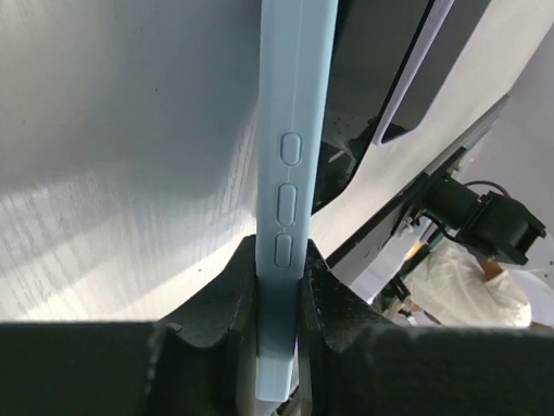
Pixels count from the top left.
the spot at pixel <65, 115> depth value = 0.092m
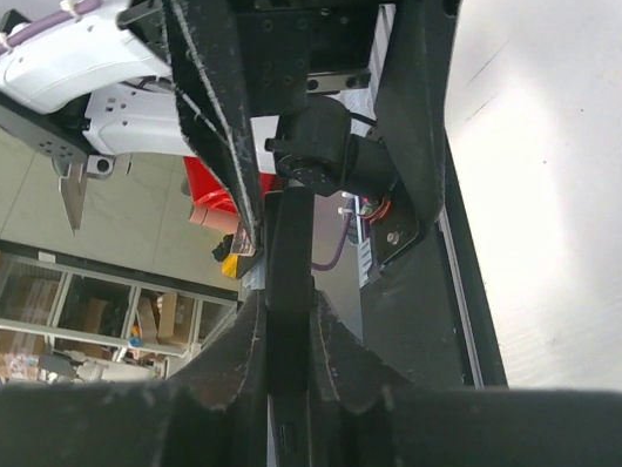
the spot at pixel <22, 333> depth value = 2.353m
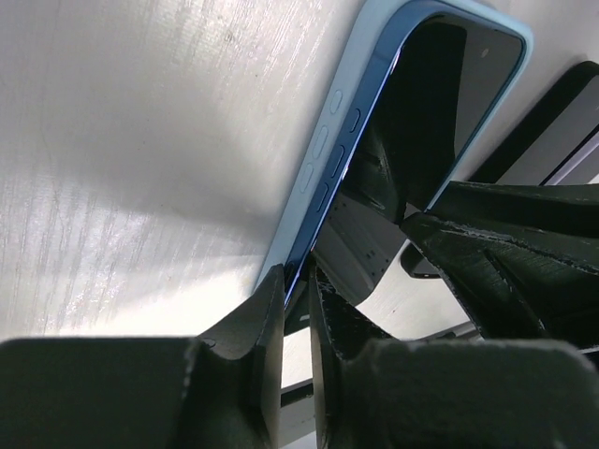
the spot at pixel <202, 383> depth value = 0.040m
